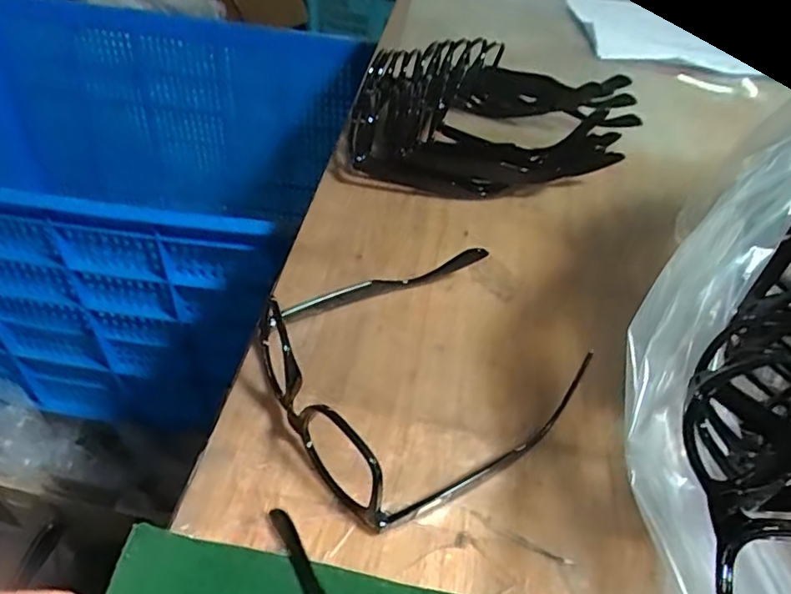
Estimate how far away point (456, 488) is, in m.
0.33
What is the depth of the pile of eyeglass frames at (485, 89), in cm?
52.5
